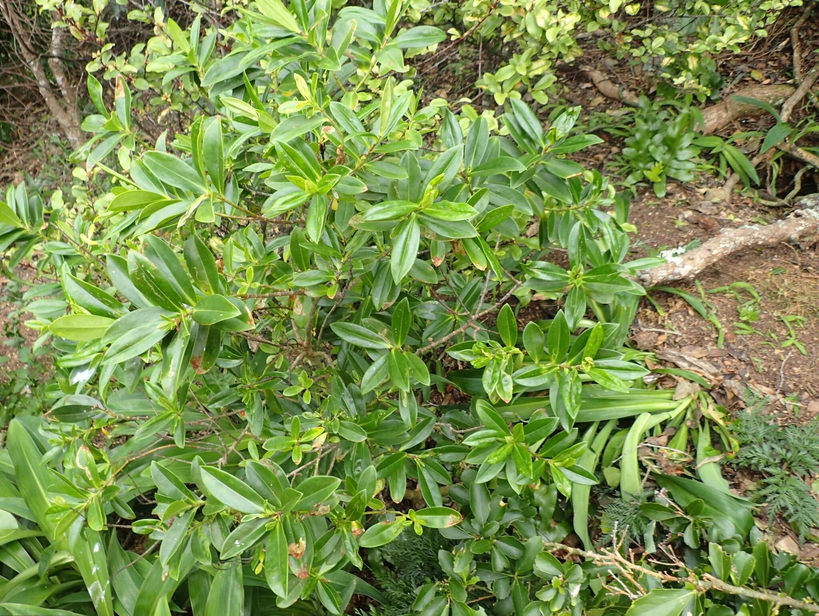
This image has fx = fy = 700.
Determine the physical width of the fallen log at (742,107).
About 0.13 m.
